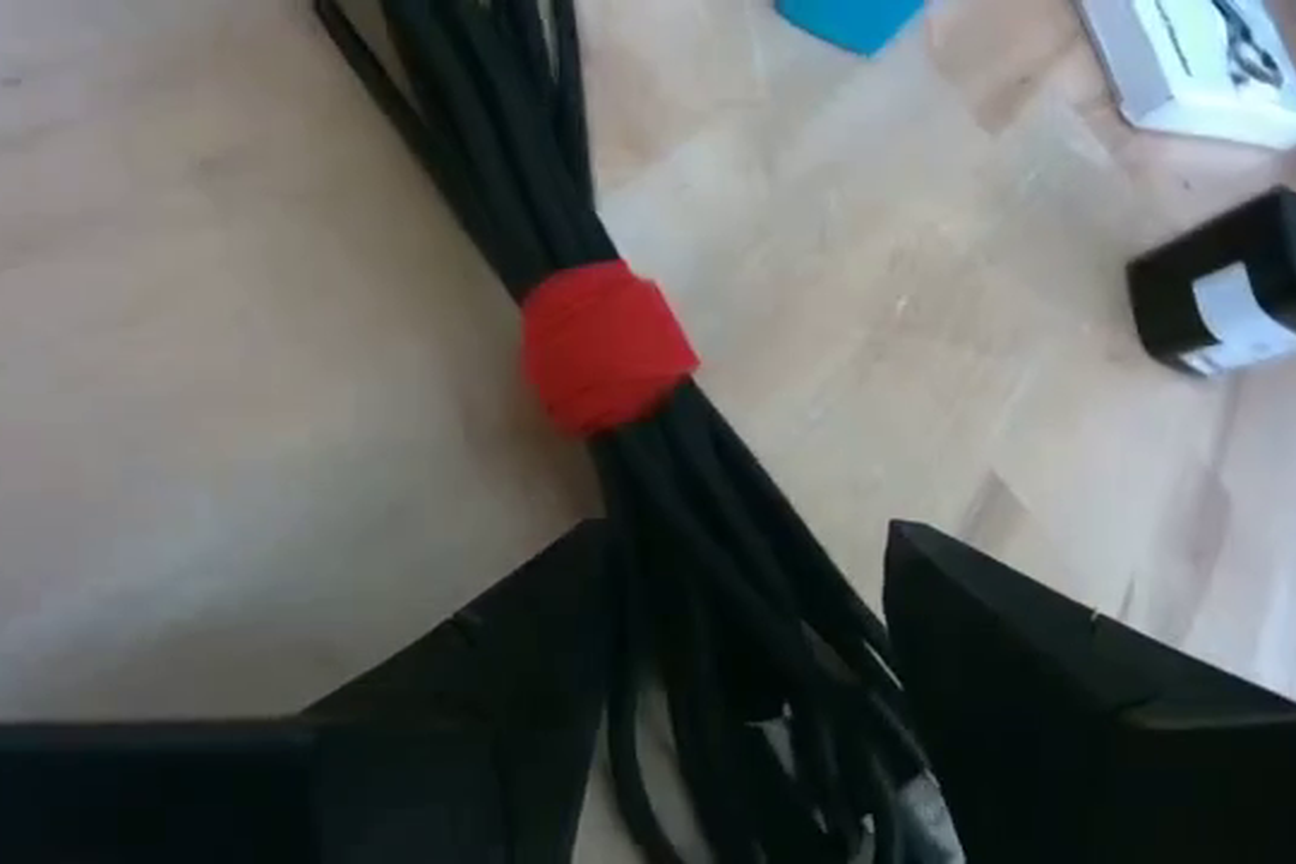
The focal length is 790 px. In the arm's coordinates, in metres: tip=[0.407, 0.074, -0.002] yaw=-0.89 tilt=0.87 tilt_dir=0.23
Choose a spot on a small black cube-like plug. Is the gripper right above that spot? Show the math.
Small black cube-like plug: at (1246, 289)
Going straight down, the gripper lands at: (764, 558)
Gap right in the picture ≈ 0.126 m
Gap up in the picture ≈ 0.074 m
Picture right, in the arm's axes = (cos(yaw), sin(yaw)) = (cos(-0.89), sin(-0.89)) = (0.629, -0.777)
Picture up, in the arm's axes = (-sin(yaw), cos(yaw)) = (0.777, 0.629)
Move = gap right × picture right + gap up × picture up = 0.126 × (0.629, -0.777) + 0.074 × (0.777, 0.629) = (0.137, -0.051) m
Target = tip + move = (0.407, 0.074) + (0.137, -0.051) = (0.544, 0.023) m
Length of the move = √(0.137² + (-0.051)²) = 0.146 m
Lined up (within 0.02 m)? 0.146 ≥ 0.02, so no
